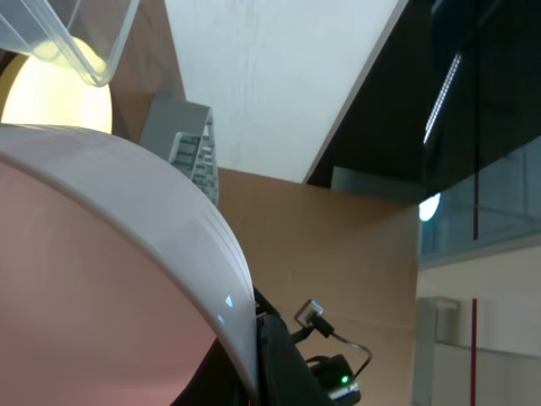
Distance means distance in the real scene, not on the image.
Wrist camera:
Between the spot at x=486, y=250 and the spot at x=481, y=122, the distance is 1.1 metres.
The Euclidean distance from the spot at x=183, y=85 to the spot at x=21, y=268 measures 0.7 metres.
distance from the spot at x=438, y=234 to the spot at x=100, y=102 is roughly 2.9 metres
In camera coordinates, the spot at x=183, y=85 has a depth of 0.8 metres.
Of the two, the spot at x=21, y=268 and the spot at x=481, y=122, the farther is the spot at x=481, y=122.
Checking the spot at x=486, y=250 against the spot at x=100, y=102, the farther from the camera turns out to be the spot at x=486, y=250.
